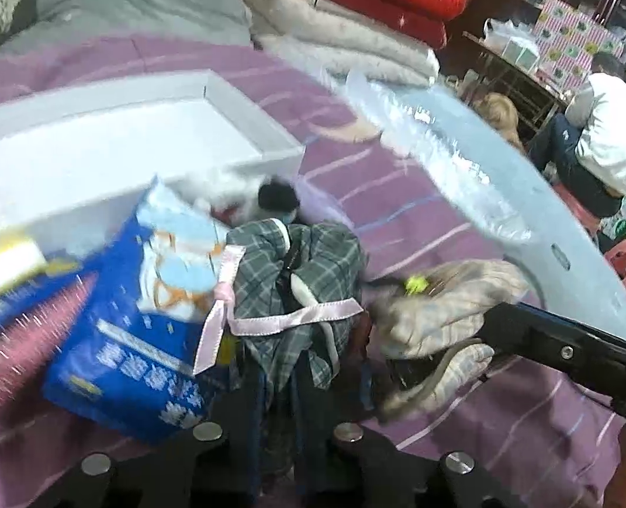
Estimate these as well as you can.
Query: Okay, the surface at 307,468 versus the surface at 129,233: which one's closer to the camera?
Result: surface at 307,468
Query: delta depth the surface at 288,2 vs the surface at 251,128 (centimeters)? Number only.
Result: 32.4
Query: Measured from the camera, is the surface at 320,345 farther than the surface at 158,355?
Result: no
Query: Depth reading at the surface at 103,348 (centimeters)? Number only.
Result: 13.2
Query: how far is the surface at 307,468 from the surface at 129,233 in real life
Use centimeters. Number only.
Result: 14.1
